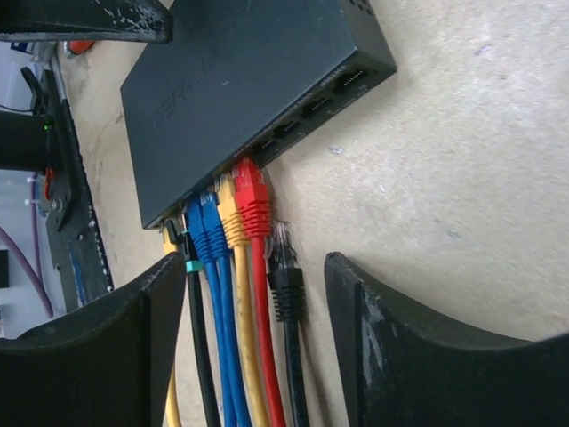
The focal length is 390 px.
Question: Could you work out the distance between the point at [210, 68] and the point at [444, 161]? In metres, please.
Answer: ~0.110 metres

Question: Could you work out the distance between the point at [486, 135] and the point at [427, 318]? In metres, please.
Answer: ~0.062 metres

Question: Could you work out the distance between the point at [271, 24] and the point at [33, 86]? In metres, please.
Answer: ~0.417 metres

